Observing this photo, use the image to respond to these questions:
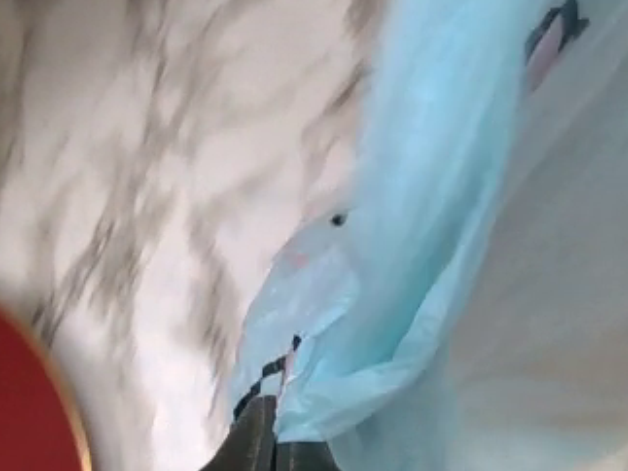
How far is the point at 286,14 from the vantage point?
444mm

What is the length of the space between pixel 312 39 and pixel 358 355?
0.324 meters

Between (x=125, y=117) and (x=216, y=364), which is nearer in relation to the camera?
(x=216, y=364)

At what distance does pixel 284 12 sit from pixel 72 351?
223mm

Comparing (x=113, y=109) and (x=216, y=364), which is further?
(x=113, y=109)

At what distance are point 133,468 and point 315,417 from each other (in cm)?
28.4

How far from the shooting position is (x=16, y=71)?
493 mm

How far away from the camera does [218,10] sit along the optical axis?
1.509 ft

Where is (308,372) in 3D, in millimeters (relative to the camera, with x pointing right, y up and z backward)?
(-1, -24, -130)

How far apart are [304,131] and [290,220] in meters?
0.051

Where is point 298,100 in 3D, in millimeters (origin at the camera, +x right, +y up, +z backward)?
(-9, 72, -423)

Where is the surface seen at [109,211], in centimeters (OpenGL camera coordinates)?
(-11.6, 1.3, -43.5)

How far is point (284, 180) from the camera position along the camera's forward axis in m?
0.408

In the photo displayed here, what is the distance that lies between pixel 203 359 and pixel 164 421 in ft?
0.123

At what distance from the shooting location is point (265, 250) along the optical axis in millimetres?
396

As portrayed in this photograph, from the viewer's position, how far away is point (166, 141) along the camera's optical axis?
17.31 inches

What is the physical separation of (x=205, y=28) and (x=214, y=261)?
0.145m

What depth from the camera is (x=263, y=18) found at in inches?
17.64

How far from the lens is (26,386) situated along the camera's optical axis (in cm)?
40.4

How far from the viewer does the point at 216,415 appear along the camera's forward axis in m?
0.374

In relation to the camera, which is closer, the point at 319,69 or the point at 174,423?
the point at 174,423
